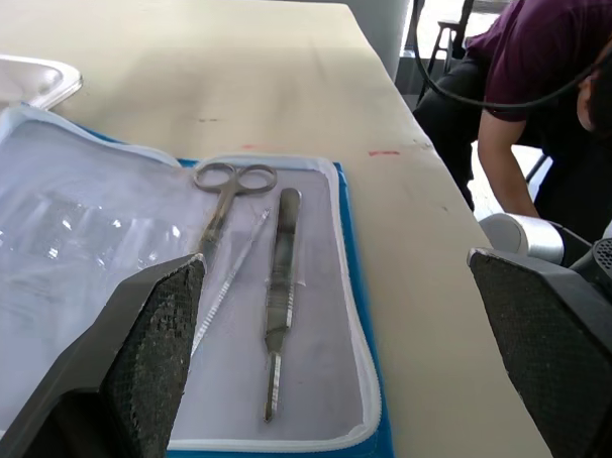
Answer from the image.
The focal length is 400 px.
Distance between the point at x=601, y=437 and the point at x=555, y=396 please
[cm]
It comes to 0.9 centimetres.
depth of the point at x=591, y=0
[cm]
Somewhere near 67.1 centimetres.
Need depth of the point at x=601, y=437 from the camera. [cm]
It's about 6.1 centimetres away.
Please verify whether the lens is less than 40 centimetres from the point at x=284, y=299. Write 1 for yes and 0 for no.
1
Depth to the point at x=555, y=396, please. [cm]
6.9 centimetres.
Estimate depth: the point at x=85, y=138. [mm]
It's 206 millimetres away.
